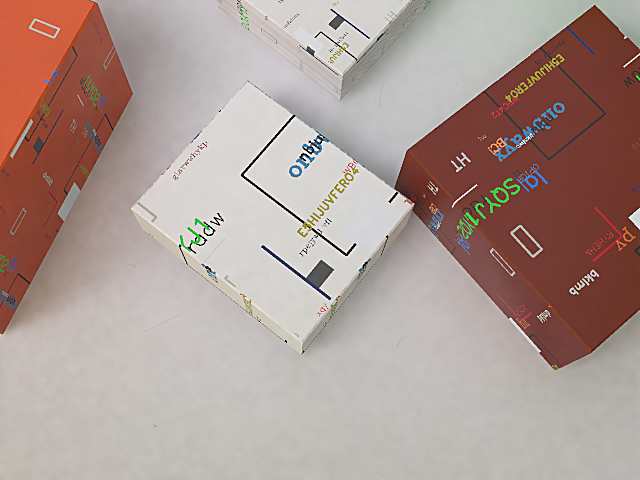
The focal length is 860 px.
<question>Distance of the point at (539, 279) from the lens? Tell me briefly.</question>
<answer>It's roughly 32.4 cm from the lens.</answer>
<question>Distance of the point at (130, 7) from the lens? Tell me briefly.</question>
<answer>It's roughly 40.4 cm from the lens.</answer>
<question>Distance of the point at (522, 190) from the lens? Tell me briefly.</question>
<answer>It's roughly 33.4 cm from the lens.</answer>
